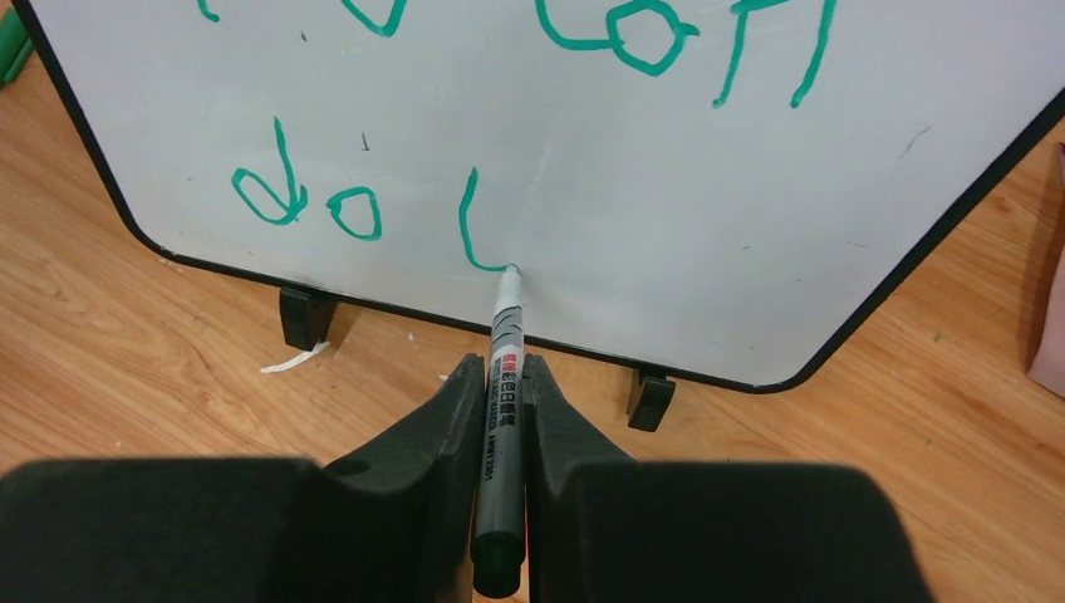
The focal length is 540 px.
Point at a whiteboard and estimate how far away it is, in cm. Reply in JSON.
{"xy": [707, 216], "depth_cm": 17.9}
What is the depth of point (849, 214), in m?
0.169
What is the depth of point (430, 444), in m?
0.086
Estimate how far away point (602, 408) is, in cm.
26.0
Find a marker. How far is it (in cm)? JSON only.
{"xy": [497, 552], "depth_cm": 9.2}
